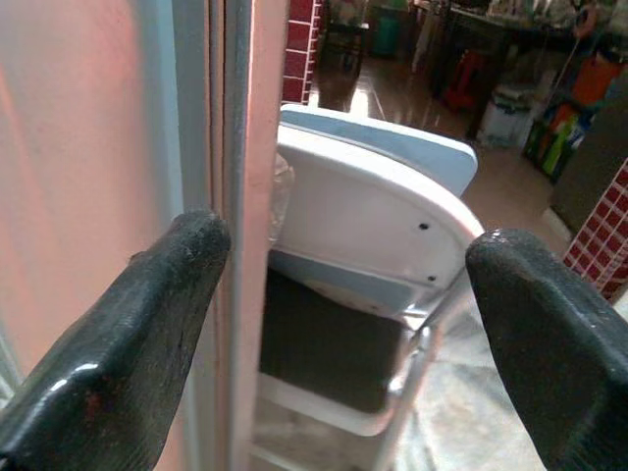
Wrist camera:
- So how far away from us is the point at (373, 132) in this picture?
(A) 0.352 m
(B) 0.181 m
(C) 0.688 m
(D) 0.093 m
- (C)
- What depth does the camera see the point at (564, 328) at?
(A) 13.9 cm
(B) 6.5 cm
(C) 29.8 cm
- (B)
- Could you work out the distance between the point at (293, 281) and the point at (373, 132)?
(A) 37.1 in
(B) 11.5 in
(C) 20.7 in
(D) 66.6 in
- (B)
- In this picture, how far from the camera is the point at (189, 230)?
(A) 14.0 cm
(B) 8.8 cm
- (B)
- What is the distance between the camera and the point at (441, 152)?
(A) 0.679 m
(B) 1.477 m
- (A)
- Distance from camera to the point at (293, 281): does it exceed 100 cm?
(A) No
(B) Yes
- (A)
